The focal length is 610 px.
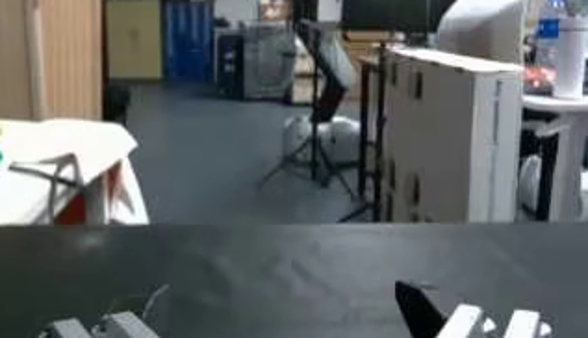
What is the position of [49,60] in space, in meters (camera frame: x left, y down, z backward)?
(0.856, -0.378, -2.071)

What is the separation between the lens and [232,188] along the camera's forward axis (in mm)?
3357

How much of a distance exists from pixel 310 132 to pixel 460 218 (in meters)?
2.394

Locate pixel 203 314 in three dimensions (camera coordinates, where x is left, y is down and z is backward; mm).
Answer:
(69, 110, -462)

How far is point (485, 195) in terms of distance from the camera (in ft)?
4.530

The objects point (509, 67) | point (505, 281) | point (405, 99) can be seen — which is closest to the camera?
point (505, 281)

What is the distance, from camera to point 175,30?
7.041 m

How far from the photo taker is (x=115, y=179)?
119.4 cm

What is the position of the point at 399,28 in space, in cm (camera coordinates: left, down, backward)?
(-37.4, -49.9, -217.9)

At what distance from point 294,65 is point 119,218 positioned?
4976 millimetres

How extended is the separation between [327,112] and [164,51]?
3857 mm

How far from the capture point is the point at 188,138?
14.818 feet

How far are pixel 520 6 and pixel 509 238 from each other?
1.977 metres

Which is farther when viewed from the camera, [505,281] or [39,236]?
[39,236]

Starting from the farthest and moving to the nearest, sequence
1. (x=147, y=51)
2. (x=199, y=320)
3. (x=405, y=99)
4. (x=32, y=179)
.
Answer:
(x=147, y=51)
(x=405, y=99)
(x=32, y=179)
(x=199, y=320)

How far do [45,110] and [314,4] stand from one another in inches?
61.45

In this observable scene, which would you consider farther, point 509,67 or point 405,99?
point 405,99

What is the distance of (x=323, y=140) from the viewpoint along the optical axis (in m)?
3.770

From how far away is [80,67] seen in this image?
2332mm

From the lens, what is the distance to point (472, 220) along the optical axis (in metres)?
1.393

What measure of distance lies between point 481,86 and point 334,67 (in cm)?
245.3

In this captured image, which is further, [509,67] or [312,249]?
[509,67]

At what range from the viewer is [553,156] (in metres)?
2.379
